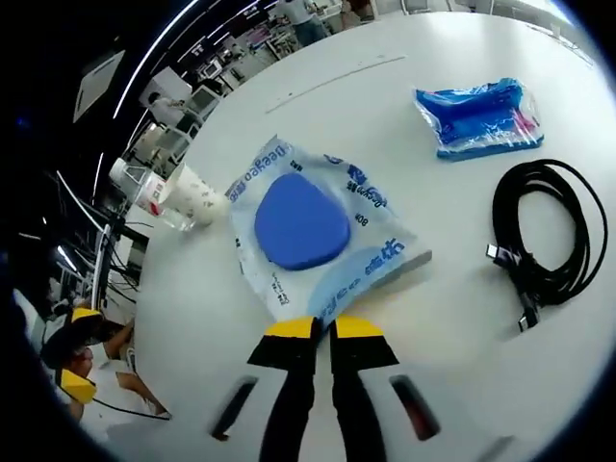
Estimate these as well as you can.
As for the spot at (173, 130) and the spot at (192, 156), the farther away is the spot at (173, 130).
Looking at the spot at (341, 89) and the spot at (215, 268), the camera sits closer to the spot at (215, 268).
From where the picture was taken, the spot at (166, 342) is about twenty-one centimetres away.
